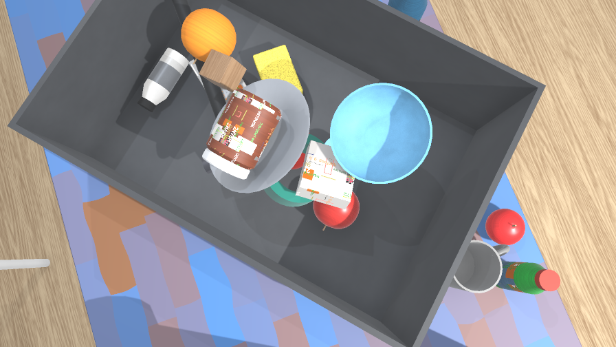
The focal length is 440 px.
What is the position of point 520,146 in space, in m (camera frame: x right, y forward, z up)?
(0.773, 1.609, 0.099)

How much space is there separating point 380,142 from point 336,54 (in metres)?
0.257

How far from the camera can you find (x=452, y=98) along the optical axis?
2.453 feet

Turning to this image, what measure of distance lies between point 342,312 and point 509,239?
350 mm

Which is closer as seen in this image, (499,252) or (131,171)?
(499,252)

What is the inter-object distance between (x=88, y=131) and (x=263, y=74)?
1.023 feet

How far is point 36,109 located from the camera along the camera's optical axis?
0.605 m

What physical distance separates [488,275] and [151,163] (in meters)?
0.603

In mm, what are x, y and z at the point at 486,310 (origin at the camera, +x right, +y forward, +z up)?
(307, 761, -236)

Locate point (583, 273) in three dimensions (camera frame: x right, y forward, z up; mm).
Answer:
(953, 1533, -346)

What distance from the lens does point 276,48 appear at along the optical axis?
0.797m

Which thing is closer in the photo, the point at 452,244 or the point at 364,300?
the point at 452,244

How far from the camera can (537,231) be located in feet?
5.107

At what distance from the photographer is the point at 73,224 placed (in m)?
0.779

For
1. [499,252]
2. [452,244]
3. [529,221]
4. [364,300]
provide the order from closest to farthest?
1. [452,244]
2. [499,252]
3. [364,300]
4. [529,221]

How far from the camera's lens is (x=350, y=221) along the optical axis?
72.5 cm

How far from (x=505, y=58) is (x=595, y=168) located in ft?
1.680

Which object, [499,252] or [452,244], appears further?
[499,252]

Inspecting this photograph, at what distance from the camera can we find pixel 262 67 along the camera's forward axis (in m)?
0.791

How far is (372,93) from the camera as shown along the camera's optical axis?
629 mm

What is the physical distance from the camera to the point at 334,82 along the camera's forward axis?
826mm

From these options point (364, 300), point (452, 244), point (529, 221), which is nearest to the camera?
point (452, 244)

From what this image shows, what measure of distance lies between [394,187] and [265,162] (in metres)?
0.271
